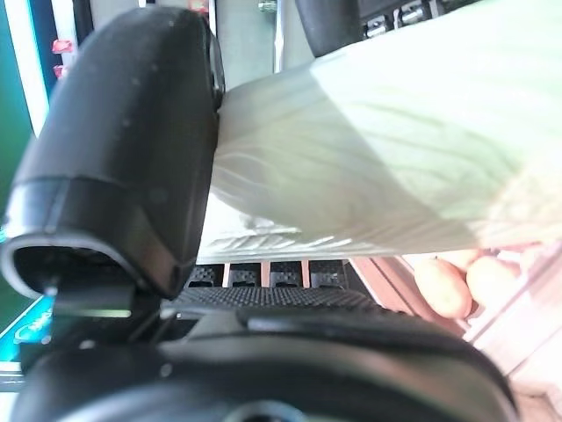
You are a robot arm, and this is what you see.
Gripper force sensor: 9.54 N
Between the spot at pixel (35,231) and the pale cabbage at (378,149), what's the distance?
9.4 cm
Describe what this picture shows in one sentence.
A close-up view past black gripper parts shows a large pale green-white cabbage, with some rounded yellow-brown items lying at the lower right.
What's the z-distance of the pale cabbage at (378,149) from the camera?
8.9 cm
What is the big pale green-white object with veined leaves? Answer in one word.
Cabbage
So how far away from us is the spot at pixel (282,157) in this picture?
9.0 cm
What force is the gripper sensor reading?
The gripper force sensor reads 9.54 N.
